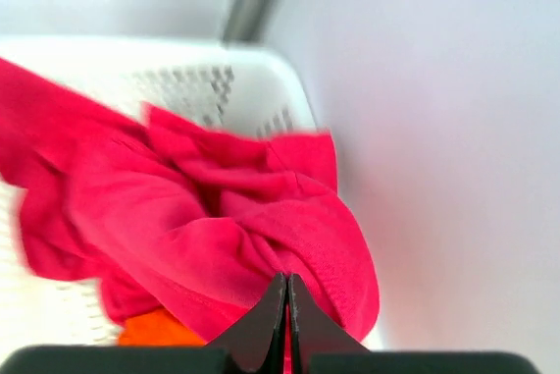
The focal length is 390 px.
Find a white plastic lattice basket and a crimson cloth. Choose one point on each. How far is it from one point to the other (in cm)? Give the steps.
White plastic lattice basket: at (242, 90), depth ≈ 32.7 cm
Crimson cloth: at (128, 184), depth ≈ 27.6 cm
Offset in the image plane ≈ 11.5 cm
Depth offset = 32.7 - 27.6 = 5.1 cm
Total distance = sqrt(offset in the image plane^2 + depth offset^2) = sqrt(11.5^2 + 5.1^2) = 12.6 cm
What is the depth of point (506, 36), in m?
0.171
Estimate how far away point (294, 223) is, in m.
0.212
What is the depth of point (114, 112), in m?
0.290
